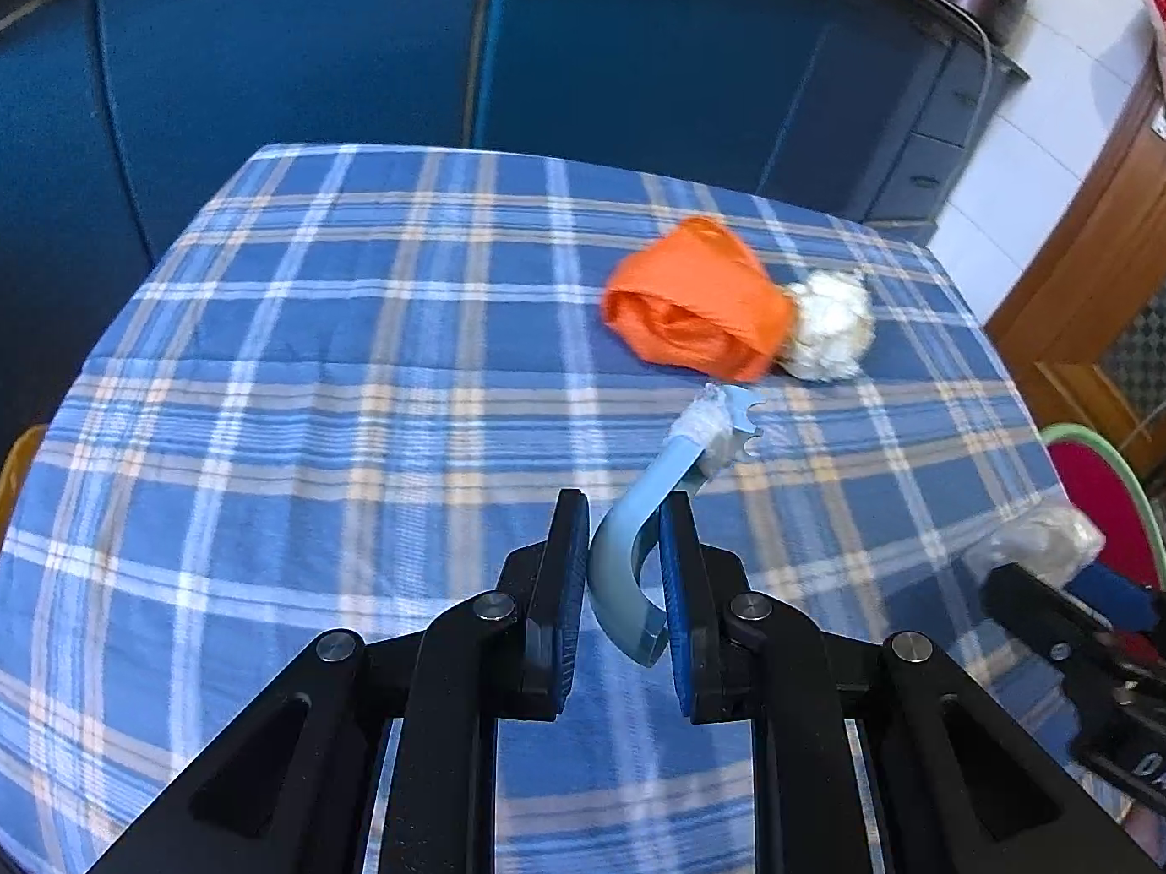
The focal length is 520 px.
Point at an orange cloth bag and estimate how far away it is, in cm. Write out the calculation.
Position in the image: (693, 301)
Opposite edges: (641, 251), (765, 371)
Size in the image = √((765 - 641)² + (371 - 251)²) = 173 px
Real size ≈ 7.5 cm
Distance = focal length · real size / size in the image = 520 · 7.5 / 173 = 22.5 cm
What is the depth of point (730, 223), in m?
0.339
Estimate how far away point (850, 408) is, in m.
0.246
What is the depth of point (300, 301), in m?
0.215
